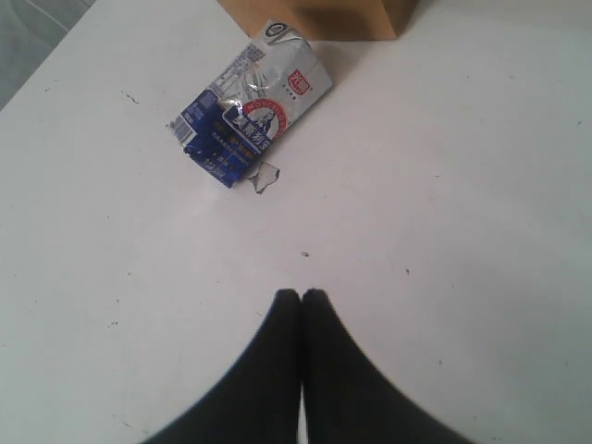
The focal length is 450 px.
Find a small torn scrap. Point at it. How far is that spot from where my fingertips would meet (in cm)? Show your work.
Where the fingertips would meet: pixel (301, 322), depth ≈ 12.0 cm
Small torn scrap: pixel (268, 175), depth ≈ 30.3 cm
Forward = object depth − fingertip depth = 30.3 − 12.0 = 18.3 cm
Right of the fingertips ≈ -1.9 cm
Down from the fingertips ≈ -4.9 cm
Distance = √(forward² + right² + down²) = √(18.3² + (-1.9)² + (-4.9)²) = 19.0 cm
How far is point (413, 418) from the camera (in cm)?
6.5
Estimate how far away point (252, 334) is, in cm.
25.1
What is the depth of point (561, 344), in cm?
17.7
